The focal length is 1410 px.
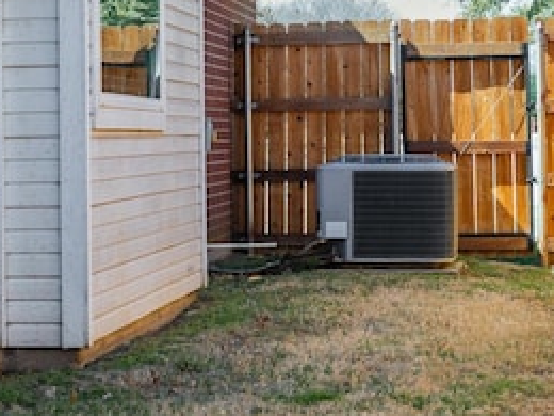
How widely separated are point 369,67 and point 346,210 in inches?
79.6

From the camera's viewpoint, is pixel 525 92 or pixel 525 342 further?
pixel 525 92

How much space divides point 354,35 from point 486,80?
1242 mm

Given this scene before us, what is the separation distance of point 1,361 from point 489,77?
22.5 ft

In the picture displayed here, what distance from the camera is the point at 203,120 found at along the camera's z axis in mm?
10016

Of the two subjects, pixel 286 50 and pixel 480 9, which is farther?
pixel 480 9

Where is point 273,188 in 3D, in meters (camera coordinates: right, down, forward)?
(-0.03, -0.18, 12.99)

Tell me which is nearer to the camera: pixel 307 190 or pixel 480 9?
pixel 307 190

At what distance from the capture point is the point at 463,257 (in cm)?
1245

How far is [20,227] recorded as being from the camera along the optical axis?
22.4 ft

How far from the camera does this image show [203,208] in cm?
1001

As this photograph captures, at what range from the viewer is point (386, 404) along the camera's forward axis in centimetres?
597

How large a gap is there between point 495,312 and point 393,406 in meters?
3.01

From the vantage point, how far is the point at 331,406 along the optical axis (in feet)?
19.4

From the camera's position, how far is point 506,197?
12554 millimetres

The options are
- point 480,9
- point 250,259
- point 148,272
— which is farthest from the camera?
point 480,9

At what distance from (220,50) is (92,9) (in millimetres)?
5627

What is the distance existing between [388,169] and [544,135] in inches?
59.9

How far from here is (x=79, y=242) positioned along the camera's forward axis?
269 inches

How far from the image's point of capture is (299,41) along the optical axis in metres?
12.9

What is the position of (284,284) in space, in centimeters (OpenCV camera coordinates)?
(5, 57, 1045)

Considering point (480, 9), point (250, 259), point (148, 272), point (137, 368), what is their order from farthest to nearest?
point (480, 9)
point (250, 259)
point (148, 272)
point (137, 368)

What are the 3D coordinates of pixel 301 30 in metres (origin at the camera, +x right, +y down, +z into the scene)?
(0.23, -1.63, 12.92)
